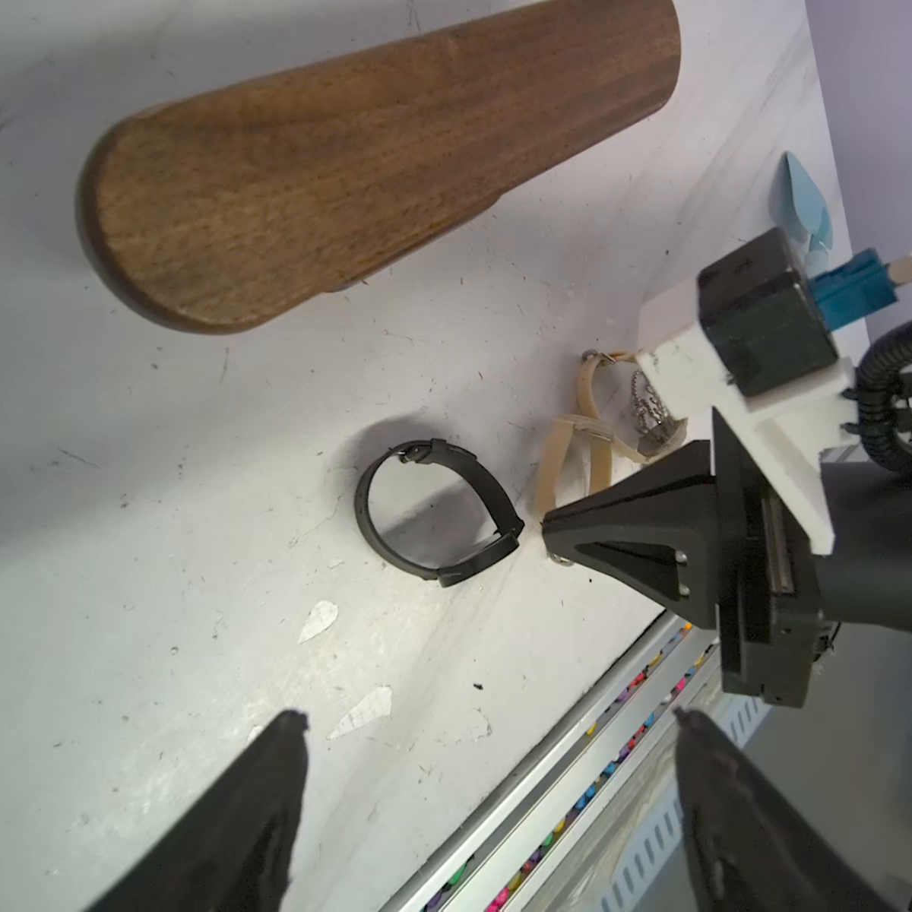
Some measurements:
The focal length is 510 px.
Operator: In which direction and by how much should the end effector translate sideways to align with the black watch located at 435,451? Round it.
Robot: left 3 cm
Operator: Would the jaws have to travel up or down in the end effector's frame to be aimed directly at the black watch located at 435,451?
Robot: down
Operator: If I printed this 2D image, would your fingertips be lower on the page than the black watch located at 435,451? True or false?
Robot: true
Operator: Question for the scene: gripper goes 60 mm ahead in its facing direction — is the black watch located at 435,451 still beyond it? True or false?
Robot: true
